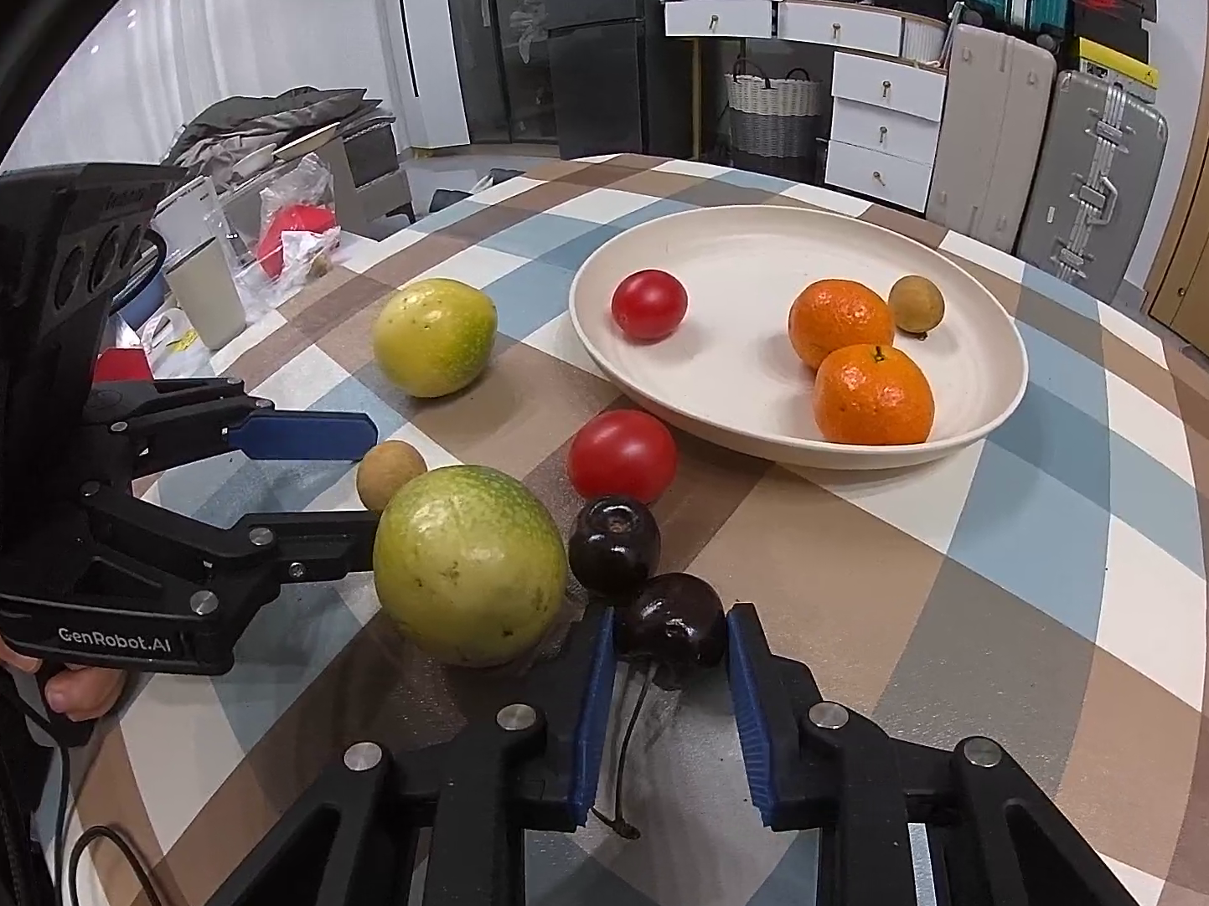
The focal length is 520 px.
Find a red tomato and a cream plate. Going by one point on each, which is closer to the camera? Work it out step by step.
Red tomato: at (621, 455), depth: about 15.3 cm
Cream plate: at (728, 249), depth: about 27.9 cm
Compare the depths: 15.3 < 27.9
Closer: red tomato
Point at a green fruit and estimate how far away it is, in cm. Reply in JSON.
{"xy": [469, 564], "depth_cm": 10.5}
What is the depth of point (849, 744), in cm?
6.8
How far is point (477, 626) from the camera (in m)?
0.108
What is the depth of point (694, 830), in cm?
11.1
